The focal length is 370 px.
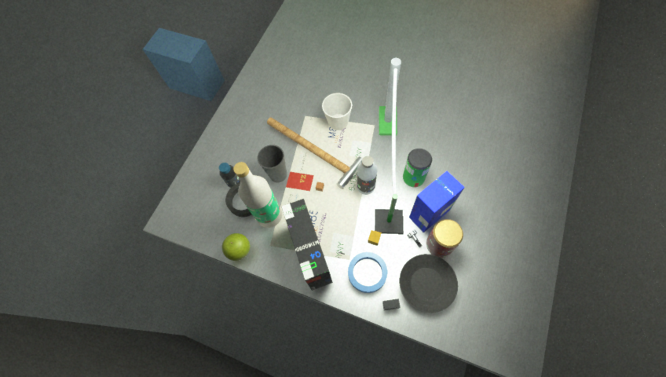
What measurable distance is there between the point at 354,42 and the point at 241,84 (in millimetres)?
435

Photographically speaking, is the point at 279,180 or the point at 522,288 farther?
the point at 279,180

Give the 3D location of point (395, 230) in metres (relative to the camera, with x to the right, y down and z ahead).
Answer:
(0.174, 0.117, 1.033)

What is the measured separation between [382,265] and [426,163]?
29.4 centimetres

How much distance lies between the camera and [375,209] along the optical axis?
3.489ft

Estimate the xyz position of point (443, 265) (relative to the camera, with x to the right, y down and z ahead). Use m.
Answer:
(0.292, 0.205, 0.985)

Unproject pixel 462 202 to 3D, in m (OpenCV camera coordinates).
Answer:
(0.375, 0.040, 1.072)

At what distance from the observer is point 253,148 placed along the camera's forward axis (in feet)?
3.889

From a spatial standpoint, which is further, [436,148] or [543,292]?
[436,148]

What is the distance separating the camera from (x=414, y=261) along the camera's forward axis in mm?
993

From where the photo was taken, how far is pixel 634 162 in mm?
796

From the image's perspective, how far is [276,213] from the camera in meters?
1.026

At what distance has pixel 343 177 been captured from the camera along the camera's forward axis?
1096 mm

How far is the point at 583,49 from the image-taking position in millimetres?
1277

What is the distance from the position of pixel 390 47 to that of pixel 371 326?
43.75 inches

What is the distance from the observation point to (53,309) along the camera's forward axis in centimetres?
167.0

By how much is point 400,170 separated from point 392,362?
849mm

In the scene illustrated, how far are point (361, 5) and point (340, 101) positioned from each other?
0.506 meters

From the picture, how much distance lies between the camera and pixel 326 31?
1378mm

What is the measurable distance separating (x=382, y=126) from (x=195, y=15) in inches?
72.88
